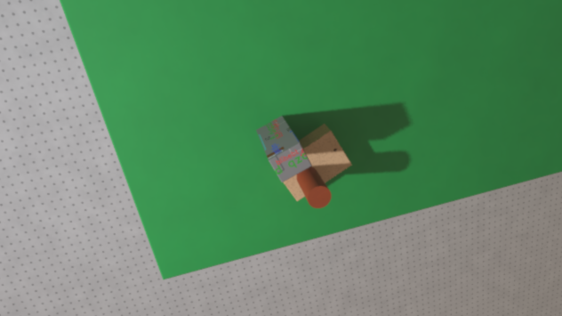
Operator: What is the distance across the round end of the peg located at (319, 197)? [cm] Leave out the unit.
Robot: 2.6
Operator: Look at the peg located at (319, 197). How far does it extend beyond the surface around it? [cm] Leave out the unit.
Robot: 5.7
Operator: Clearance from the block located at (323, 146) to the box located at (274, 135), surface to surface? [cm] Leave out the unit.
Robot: 1.1
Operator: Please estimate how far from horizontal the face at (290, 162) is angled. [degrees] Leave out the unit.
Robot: 0
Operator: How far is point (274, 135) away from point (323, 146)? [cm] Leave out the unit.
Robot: 6.6
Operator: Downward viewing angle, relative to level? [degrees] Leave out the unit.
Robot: 68
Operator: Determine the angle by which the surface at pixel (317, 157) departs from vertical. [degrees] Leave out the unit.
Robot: 90
